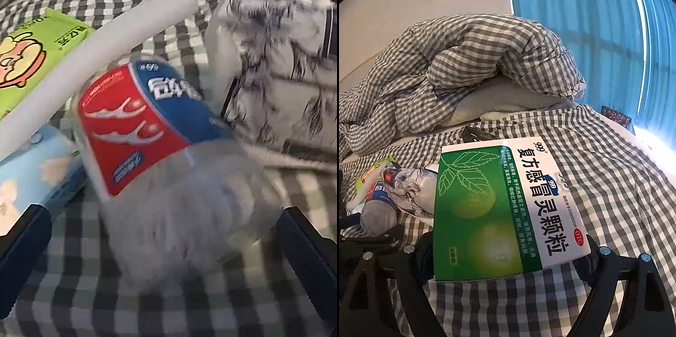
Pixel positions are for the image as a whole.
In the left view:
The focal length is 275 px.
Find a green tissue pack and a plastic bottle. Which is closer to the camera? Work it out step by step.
Green tissue pack: pixel (9, 75), depth ≈ 17.0 cm
Plastic bottle: pixel (156, 146), depth ≈ 8.6 cm
Depths: 8.6 < 17.0
Closer to the camera: plastic bottle
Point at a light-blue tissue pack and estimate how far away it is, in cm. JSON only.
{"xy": [27, 182], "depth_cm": 12.6}
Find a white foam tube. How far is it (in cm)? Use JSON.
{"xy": [67, 79], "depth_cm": 11.2}
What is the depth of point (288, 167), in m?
0.132
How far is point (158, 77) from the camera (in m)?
0.106
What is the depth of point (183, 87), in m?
0.107
